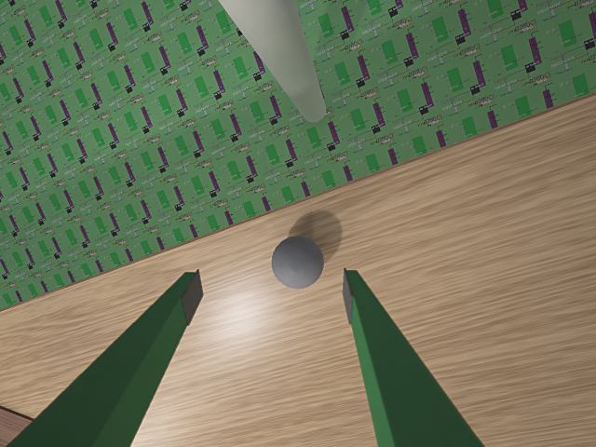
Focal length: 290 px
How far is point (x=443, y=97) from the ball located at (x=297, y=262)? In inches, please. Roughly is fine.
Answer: 41 inches
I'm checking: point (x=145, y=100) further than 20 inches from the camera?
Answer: yes
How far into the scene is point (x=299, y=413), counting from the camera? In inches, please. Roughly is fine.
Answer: 11 inches
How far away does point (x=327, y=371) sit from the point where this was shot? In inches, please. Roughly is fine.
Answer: 11 inches
